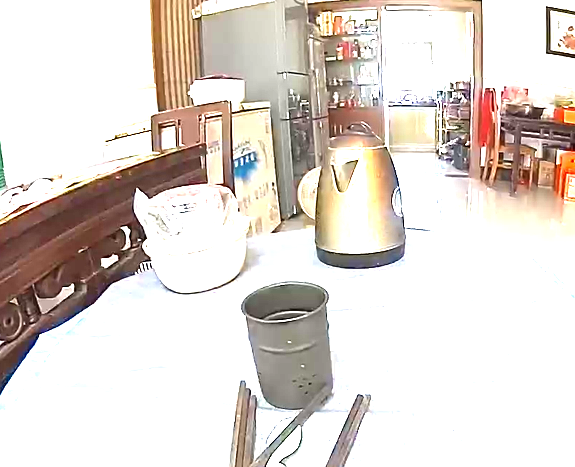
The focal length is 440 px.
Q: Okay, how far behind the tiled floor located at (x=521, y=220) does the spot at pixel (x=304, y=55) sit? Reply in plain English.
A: Relative to the tiled floor located at (x=521, y=220), the spot at pixel (x=304, y=55) is further back by 0.58m.
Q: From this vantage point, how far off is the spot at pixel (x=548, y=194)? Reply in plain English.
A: The distance from the camera to the spot at pixel (x=548, y=194) comes out to 3.65m.
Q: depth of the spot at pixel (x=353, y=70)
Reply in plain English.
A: The estimated depth of the spot at pixel (x=353, y=70) from the camera is 4.48m.
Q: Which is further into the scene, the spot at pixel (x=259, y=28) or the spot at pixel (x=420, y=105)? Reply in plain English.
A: Of the spot at pixel (x=259, y=28) and the spot at pixel (x=420, y=105), the one with the larger depth is the spot at pixel (x=420, y=105).
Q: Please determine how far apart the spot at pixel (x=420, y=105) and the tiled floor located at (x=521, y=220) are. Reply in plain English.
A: A string stretched from the spot at pixel (x=420, y=105) to the tiled floor located at (x=521, y=220) would measure 2.28m.
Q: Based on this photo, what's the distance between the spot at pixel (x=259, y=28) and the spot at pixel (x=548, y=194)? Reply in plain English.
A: Taking depth into account, the spot at pixel (x=259, y=28) and the spot at pixel (x=548, y=194) are 2.95m apart.
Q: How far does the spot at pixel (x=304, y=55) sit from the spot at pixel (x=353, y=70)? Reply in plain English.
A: Between the spot at pixel (x=353, y=70) and the spot at pixel (x=304, y=55), the distance is 1.21m.
